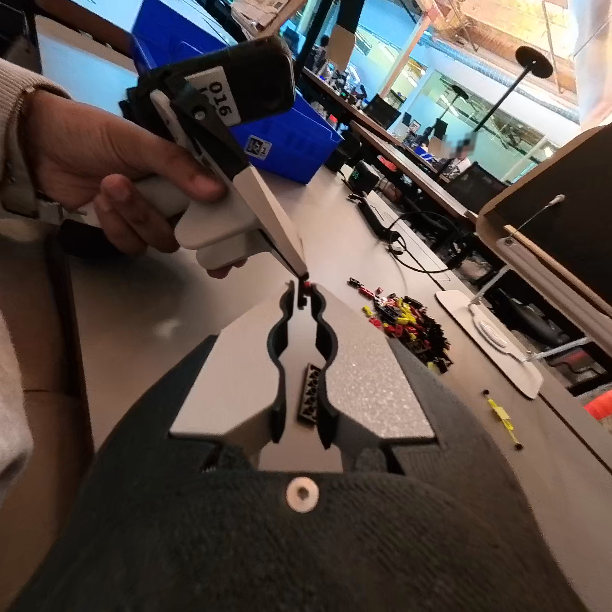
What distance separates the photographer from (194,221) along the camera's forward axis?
0.155 metres

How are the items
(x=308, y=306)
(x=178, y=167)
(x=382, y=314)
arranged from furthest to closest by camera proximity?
1. (x=382, y=314)
2. (x=308, y=306)
3. (x=178, y=167)

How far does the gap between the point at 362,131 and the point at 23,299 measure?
2417 mm

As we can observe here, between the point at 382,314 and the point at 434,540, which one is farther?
the point at 382,314

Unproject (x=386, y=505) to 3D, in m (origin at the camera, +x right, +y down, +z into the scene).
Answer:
(0.014, 0.036, 0.048)

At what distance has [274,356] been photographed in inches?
3.54

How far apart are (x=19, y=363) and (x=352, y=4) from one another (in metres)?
3.122

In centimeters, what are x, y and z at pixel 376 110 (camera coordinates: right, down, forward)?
(79.2, -218.7, 304.5)

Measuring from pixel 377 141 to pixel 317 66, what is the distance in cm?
280.8

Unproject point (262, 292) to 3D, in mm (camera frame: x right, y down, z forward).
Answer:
(-42, -13, 259)

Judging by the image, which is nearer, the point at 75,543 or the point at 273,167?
the point at 75,543

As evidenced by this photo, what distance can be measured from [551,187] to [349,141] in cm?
49.3

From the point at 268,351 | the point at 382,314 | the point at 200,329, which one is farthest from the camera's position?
the point at 382,314

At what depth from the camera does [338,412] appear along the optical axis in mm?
69

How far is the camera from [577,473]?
350 mm

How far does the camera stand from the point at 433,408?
0.070 metres

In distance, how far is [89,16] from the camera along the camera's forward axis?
43.7 centimetres

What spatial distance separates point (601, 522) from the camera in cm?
30.3

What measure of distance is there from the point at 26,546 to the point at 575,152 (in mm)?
673

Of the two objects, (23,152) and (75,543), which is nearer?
(75,543)

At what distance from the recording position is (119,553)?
0.138 feet

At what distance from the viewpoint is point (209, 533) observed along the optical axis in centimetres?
4.5

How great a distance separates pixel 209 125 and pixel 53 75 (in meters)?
0.345
